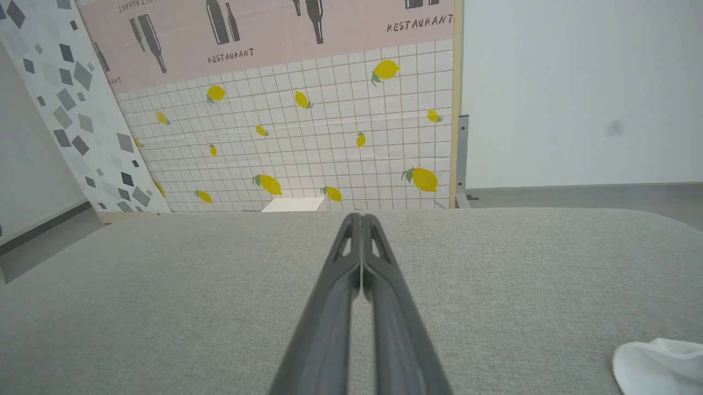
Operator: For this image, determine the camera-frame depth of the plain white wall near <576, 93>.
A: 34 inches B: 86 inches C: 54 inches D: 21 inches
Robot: A
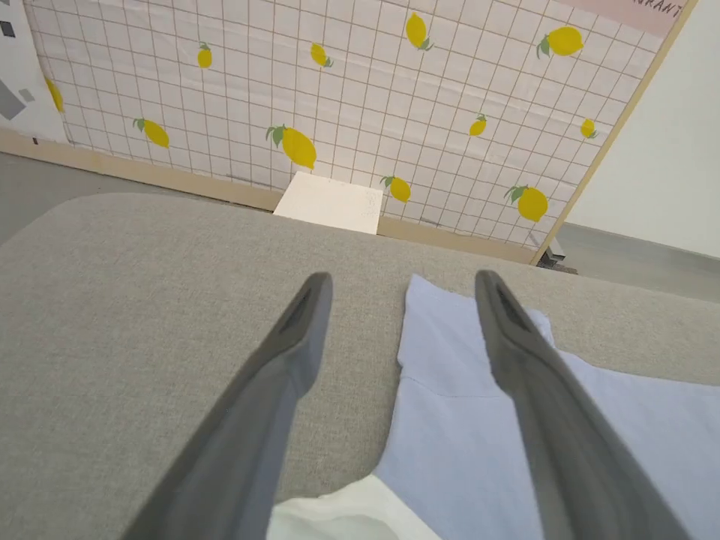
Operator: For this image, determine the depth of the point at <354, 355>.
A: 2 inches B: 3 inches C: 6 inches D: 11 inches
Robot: D
